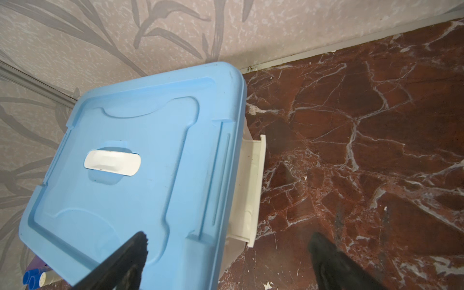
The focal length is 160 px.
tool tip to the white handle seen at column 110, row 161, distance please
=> 7.1 inches
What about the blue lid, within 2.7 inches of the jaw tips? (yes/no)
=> no
